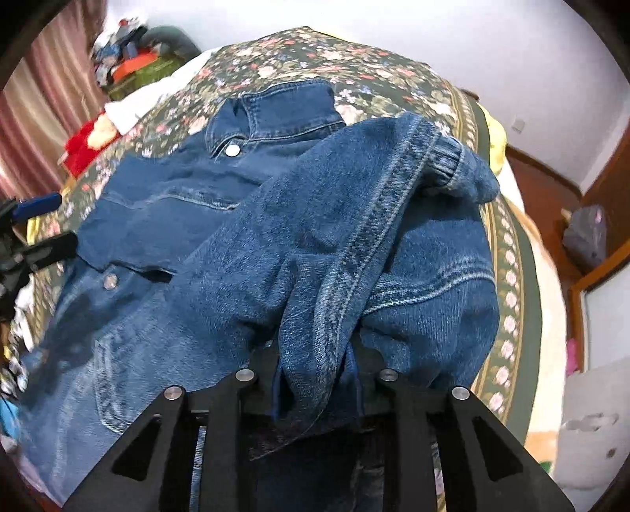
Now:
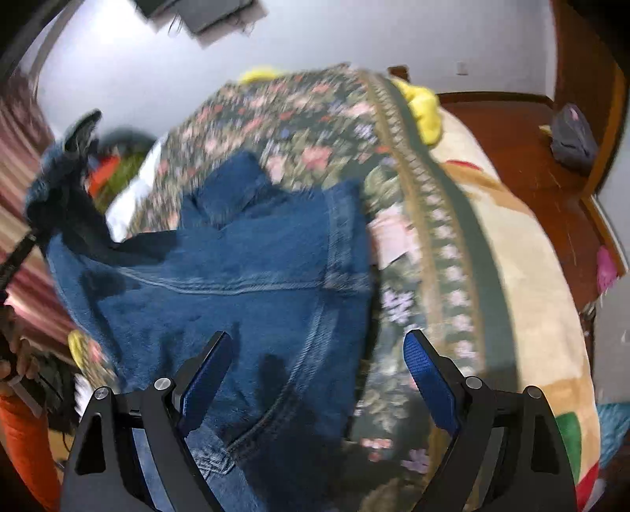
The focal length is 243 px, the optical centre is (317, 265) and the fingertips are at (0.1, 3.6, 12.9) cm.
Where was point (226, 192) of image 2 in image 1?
[286, 111]
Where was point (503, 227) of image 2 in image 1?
[545, 278]
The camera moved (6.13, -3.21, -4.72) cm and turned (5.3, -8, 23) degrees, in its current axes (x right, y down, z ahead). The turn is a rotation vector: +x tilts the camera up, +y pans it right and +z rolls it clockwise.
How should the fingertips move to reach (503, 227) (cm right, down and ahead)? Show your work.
Same point in image 1: (545, 278)
Lens distortion: too large to triangulate
Depth ≈ 17.5 cm
Right of the camera ≈ 17.3 cm
Down from the camera ≈ -3.6 cm
Offset = (right, down, depth) - fingertips = (17.3, -3.6, 17.5) - (0.1, 3.6, 12.9) = (17.2, -7.2, 4.6) cm
Between the fingers? no
